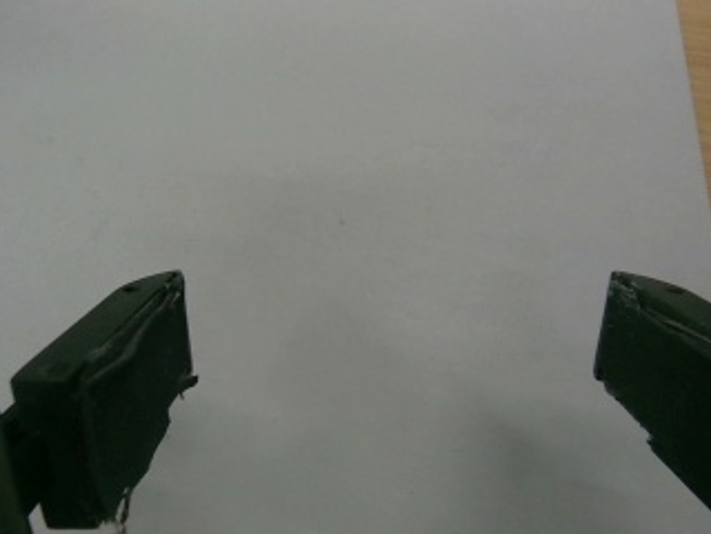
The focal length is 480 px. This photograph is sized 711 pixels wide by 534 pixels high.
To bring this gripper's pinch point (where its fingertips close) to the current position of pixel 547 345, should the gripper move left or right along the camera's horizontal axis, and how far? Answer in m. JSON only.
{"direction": "right", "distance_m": 0.047}

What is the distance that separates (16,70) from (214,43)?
0.268 ft

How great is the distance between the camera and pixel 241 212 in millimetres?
159

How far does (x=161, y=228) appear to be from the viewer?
0.511 feet

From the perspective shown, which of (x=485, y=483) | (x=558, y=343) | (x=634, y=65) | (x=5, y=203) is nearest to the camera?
(x=485, y=483)

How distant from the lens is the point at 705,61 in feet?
0.764

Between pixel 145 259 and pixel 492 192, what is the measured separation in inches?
4.57

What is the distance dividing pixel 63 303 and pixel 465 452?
0.121 meters

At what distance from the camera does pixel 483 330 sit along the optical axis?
0.139 meters

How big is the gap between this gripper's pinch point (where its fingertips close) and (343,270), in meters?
0.038

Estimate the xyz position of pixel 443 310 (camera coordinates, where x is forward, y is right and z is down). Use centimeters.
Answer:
(14.2, 2.6, 1.3)

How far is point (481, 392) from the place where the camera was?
0.425 feet

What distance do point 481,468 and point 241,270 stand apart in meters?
0.087

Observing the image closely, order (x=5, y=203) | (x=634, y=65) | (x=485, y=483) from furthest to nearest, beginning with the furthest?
(x=634, y=65)
(x=5, y=203)
(x=485, y=483)

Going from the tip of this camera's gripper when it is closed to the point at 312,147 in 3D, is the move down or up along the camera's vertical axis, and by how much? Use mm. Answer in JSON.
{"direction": "up", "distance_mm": 50}

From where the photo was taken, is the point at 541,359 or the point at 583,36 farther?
the point at 583,36

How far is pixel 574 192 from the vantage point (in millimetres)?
167

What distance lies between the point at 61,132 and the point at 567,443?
197 mm

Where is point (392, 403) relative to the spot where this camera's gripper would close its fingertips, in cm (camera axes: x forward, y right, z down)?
(1.5, 0.2, 3.0)

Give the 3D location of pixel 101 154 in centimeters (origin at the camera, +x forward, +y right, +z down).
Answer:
(17.2, -9.2, -4.0)

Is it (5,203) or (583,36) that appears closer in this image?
(5,203)

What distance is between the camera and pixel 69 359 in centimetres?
6.3

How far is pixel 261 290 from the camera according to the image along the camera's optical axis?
144 mm

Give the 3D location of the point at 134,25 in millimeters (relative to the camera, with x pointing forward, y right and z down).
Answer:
(216, -100, -109)

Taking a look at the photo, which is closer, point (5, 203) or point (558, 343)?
point (558, 343)

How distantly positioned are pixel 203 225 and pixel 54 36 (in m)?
0.133

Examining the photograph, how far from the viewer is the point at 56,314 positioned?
0.455 ft
